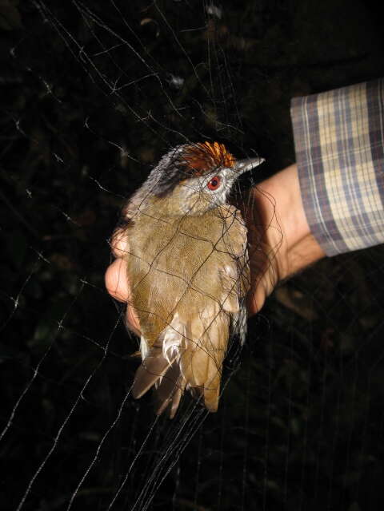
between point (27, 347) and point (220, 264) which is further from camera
point (27, 347)

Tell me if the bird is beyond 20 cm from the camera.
yes

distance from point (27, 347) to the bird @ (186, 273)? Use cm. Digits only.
18.0

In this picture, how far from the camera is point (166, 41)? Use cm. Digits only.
30.1

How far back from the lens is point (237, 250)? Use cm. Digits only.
30.8

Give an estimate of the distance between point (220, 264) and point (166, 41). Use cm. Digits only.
11.7

